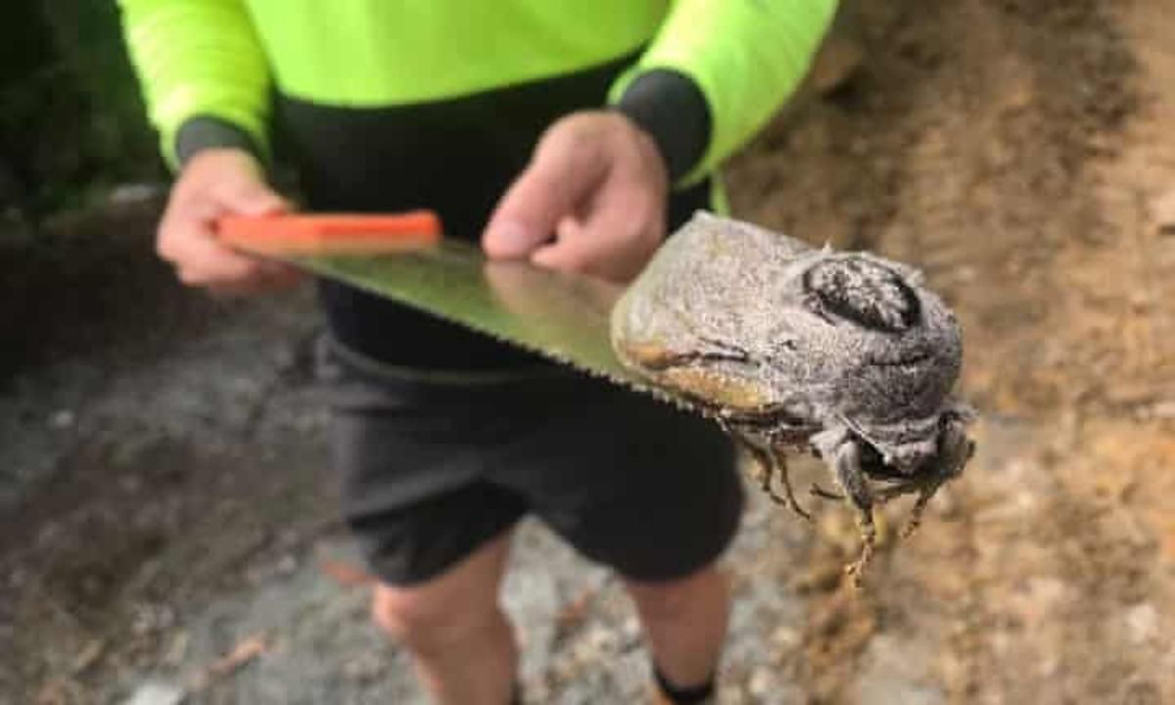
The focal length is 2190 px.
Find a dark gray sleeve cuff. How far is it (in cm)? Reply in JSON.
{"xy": [670, 117], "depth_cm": 165.0}
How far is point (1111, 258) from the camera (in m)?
2.60
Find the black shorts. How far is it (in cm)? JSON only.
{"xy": [525, 466], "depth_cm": 193.7}
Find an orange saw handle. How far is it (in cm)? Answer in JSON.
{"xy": [329, 231], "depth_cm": 162.9}
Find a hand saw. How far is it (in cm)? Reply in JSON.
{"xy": [450, 282], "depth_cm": 153.8}
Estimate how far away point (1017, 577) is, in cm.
230.7
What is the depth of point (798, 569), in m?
2.57
